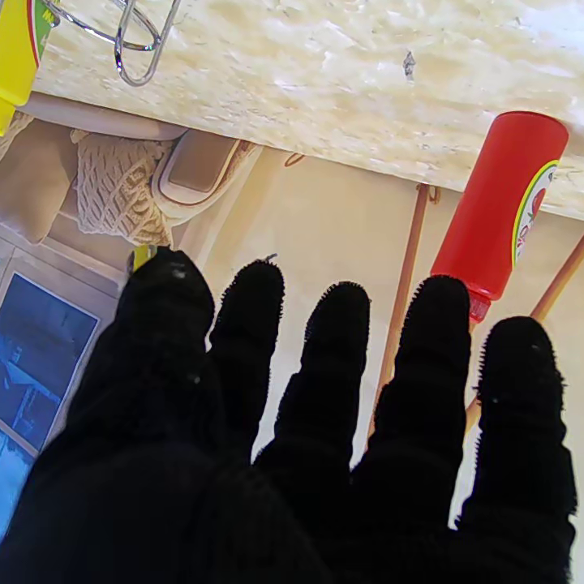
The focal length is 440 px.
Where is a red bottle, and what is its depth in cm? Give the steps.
Pixel: (500, 198)
Edges: (460, 199), (529, 227)
Size in the image = sqrt((529 - 460)**2 + (227 - 199)**2) = 74 px
Real size ~ 4.5 cm
Depth = focal length * real size / size in the image = 440 * 4.5 / 74 = 26.8 cm
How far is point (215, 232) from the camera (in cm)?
60.7
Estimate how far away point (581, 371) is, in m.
0.422
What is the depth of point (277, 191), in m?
0.587
